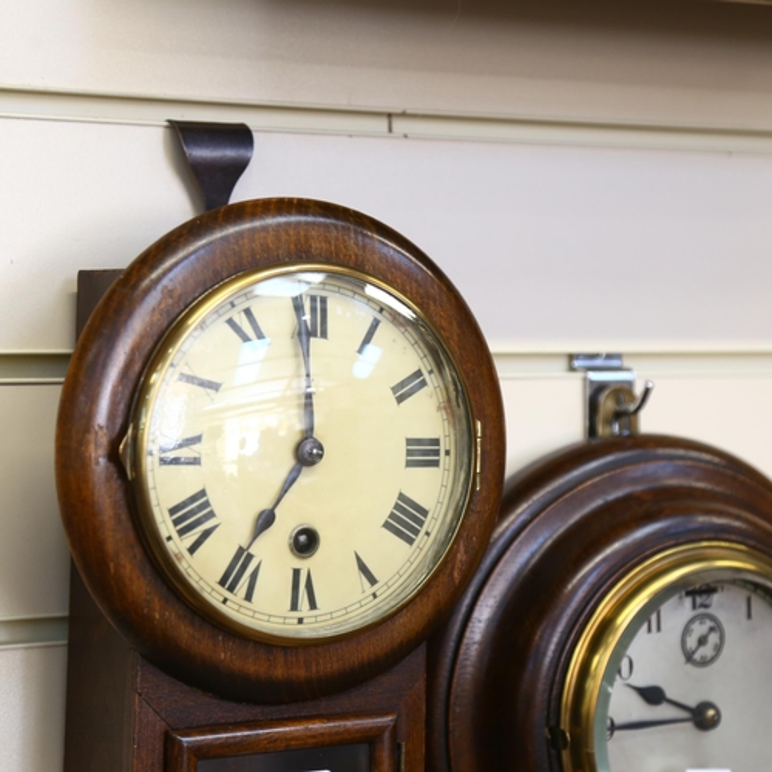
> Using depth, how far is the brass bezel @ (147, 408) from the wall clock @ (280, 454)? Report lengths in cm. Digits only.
7.0
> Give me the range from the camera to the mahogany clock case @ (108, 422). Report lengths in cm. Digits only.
75.3
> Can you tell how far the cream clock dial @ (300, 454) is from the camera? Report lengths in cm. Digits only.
77.7
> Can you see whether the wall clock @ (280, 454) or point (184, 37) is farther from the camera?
point (184, 37)
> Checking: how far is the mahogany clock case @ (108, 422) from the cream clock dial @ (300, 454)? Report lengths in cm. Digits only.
9.5
